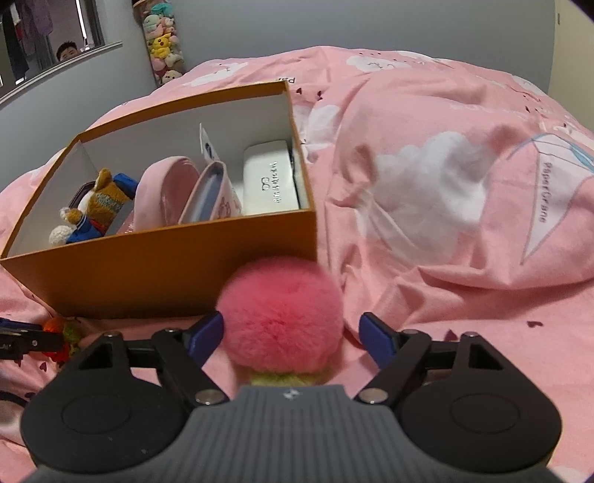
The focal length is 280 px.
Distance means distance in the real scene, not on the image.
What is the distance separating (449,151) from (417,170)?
0.03 m

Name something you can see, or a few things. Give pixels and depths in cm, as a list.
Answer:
- white case [270, 182]: 29.5 cm
- pink quilt [446, 186]: 19.4 cm
- box [160, 268]: 17.9 cm
- fluffy pink pompom [280, 316]: 15.3 cm

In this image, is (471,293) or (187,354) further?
(471,293)

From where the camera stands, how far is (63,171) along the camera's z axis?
254 millimetres

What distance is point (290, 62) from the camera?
67.0 cm

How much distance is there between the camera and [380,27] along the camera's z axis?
1429mm

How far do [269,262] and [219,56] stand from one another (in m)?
2.31

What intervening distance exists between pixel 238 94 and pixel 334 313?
0.862 feet

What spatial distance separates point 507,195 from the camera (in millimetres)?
152

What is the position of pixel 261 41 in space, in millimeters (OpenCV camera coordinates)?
(-237, -1576, 1661)

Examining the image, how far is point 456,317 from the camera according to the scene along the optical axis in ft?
0.53

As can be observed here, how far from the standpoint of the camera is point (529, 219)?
134mm

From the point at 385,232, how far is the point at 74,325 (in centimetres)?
32.2

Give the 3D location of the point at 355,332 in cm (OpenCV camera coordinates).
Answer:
(4.6, 6.0, 19.4)

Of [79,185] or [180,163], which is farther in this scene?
[79,185]

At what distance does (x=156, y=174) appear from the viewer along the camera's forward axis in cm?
17.4

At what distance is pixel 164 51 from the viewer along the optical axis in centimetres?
157.8

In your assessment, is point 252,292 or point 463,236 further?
point 463,236
